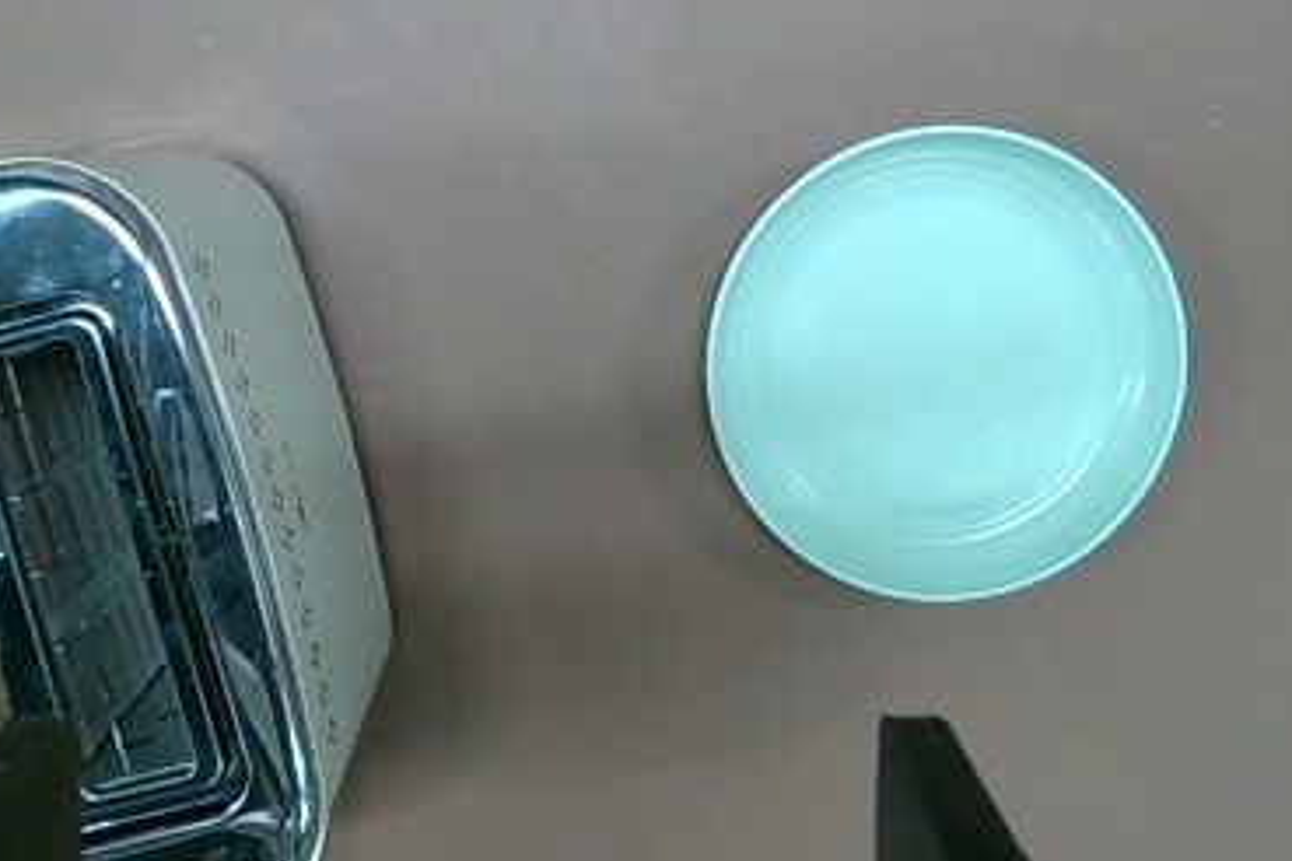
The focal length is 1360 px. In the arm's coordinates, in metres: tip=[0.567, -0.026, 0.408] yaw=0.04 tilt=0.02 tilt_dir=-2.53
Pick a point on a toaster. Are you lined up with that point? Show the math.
Toaster: pixel (257, 428)
Where the gripper would land: (564, 279)
Offset right in the picture ≈ -0.096 m
Offset up in the picture ≈ -0.025 m
Picture right, in the arm's axes = (cos(yaw), sin(yaw)) = (cos(0.04), sin(0.04)) = (0.999, 0.040)
Picture up, in the arm's axes = (-sin(yaw), cos(yaw)) = (-0.040, 0.999)
Move = offset right × picture right + offset up × picture up = -0.096 × (0.999, 0.040) + (-0.025) × (-0.040, 0.999) = (-0.095, -0.029) m
Target = tip + move = (0.567, -0.026) + (-0.095, -0.029) = (0.472, -0.055) m
Distance to move = √((-0.095)² + (-0.029)²) = 0.099 m
Lined up (within 0.02 m)? 0.099 ≥ 0.02, so no
